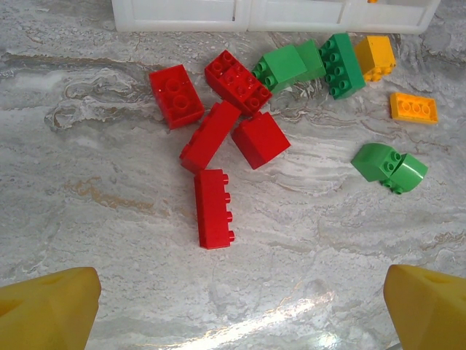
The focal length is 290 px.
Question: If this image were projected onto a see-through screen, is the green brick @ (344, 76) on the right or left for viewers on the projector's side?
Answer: right

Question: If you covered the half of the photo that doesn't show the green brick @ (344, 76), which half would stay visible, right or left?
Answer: right

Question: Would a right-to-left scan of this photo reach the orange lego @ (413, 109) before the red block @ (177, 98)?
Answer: yes

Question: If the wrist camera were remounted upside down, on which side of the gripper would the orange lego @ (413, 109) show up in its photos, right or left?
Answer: left

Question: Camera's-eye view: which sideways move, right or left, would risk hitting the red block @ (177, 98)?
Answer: left

